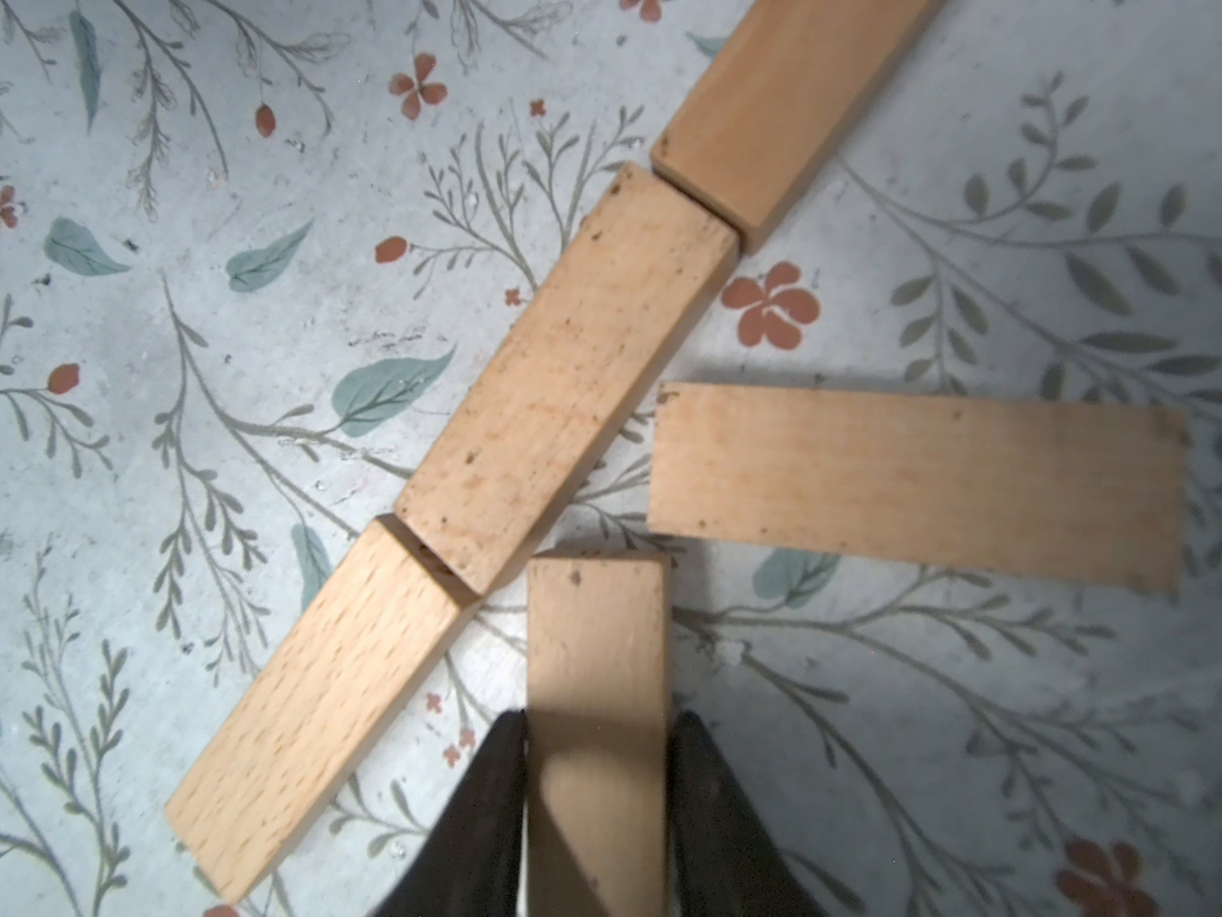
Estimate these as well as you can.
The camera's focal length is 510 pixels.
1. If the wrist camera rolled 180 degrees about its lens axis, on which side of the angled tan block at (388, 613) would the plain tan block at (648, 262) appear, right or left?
left
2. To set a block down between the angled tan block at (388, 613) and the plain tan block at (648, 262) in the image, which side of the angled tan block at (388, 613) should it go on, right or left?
right
